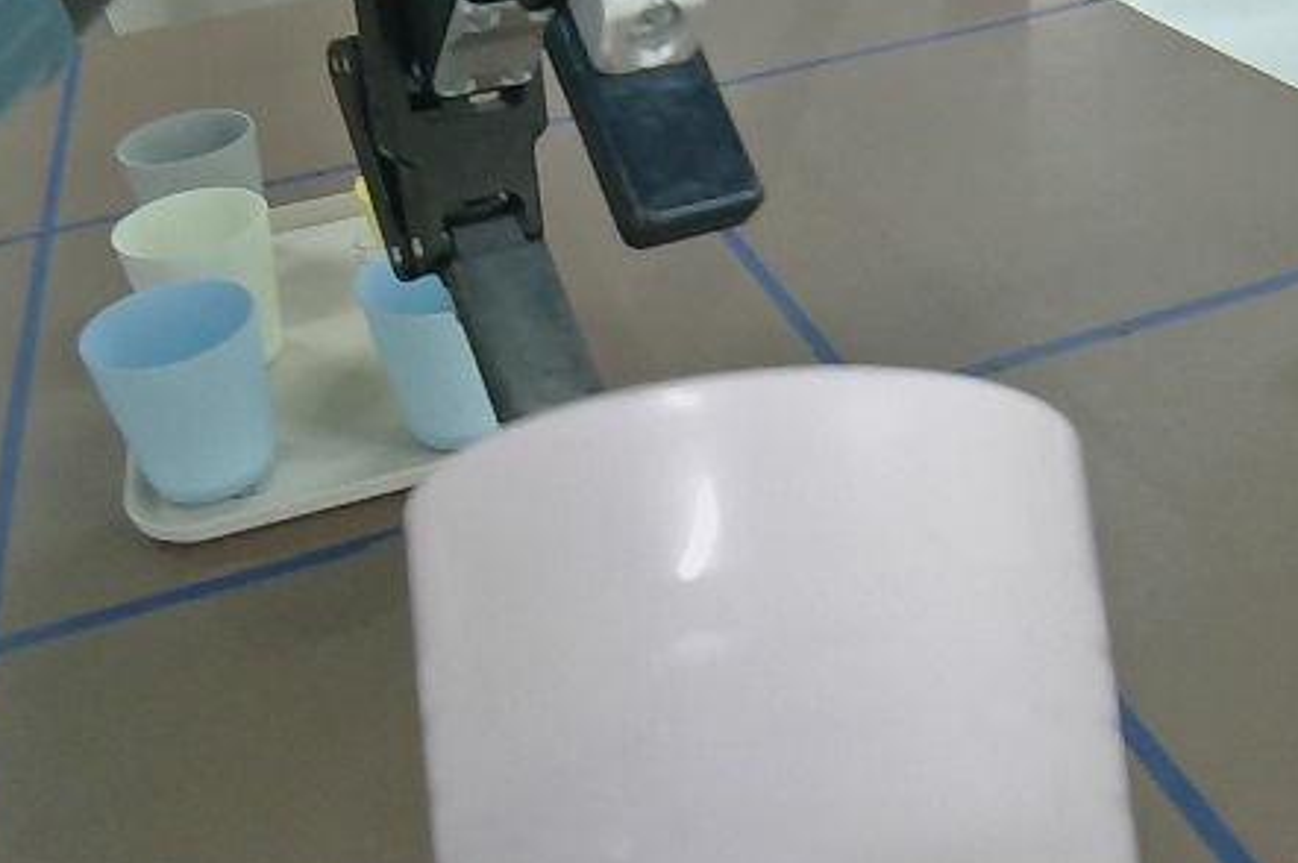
Input: How long is the pale blue cup at <177, 362>, measured along its longest visible side?
Output: 0.103 m.
